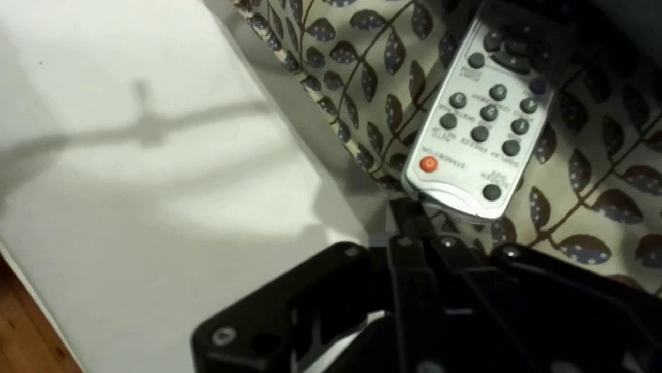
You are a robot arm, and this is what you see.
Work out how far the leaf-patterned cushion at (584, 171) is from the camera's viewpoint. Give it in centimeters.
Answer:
17.0
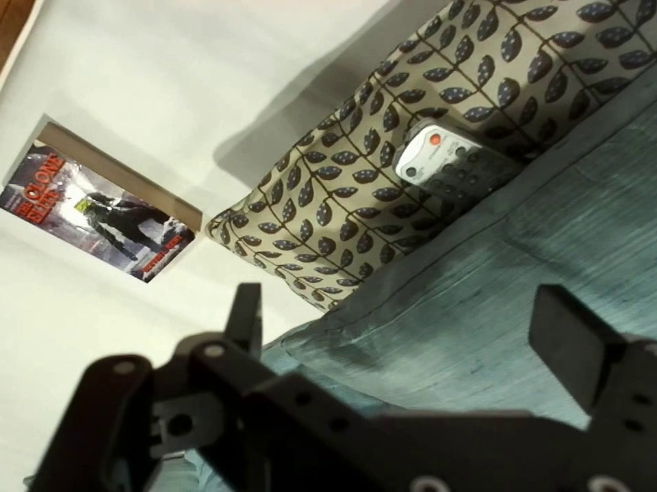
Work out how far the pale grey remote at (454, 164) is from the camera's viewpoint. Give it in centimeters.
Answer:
35.4
